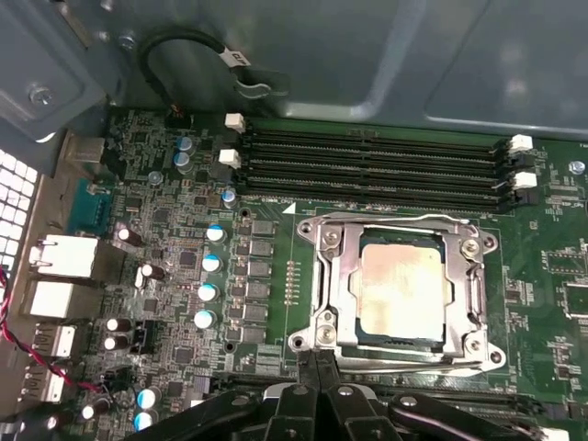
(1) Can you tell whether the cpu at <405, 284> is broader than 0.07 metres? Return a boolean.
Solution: false
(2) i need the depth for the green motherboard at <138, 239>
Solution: Approximately 18.2 centimetres.
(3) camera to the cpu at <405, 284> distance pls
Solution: About 17.2 centimetres from the camera.
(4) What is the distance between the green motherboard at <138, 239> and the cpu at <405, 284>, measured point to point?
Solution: That's roughly 13.2 centimetres.
